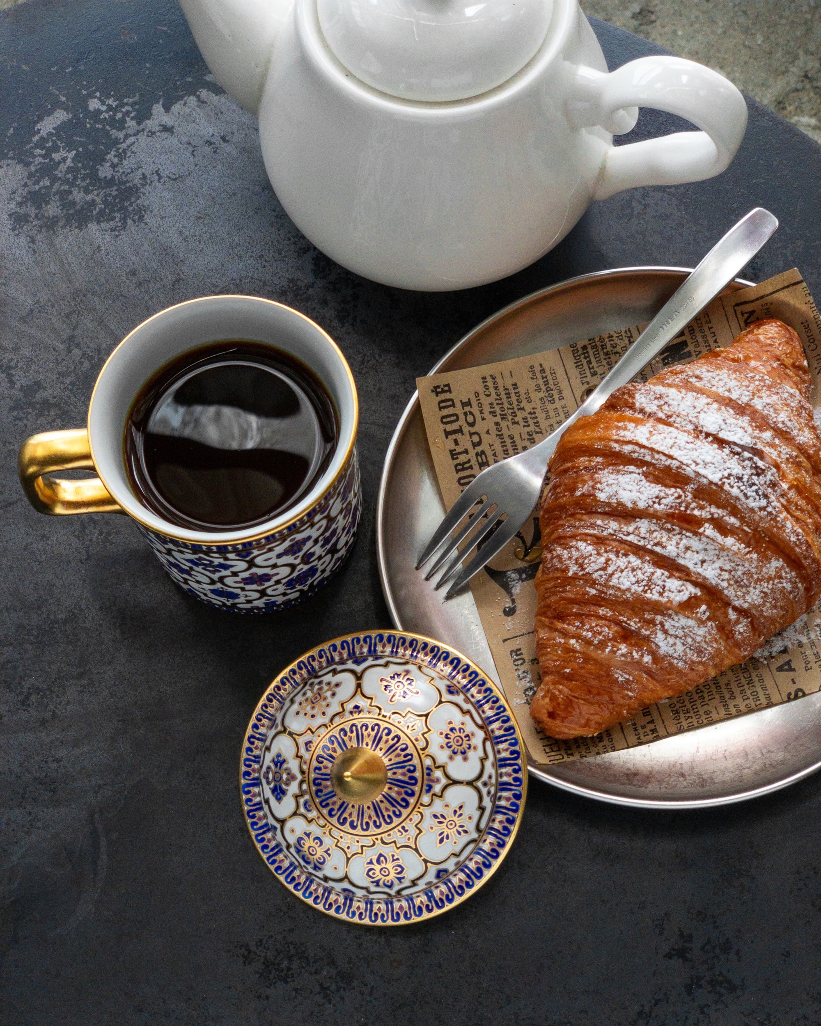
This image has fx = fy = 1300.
Farther one, the blue and white patterned mug near 210,554 or the fork handle near 678,311? The fork handle
How far is the point at 267,36 from where the picture was taken? 363 millimeters
For this image, determine the depth of the black coffee in mug near 229,435. 383 millimeters
Need depth of the stainless steel fork from the camera. 414 millimeters
What's the distance to the point at 134,67 from the camera position? 452 millimeters
depth of the decorative lid with gold knob near 382,777 398 millimeters
How far would I have to move to get from the stainless steel fork near 530,465 to the fork handle near 678,311 in a straight line? 68 millimeters
How far into the scene is the point at 411,747, counting from the camera? 399 millimeters
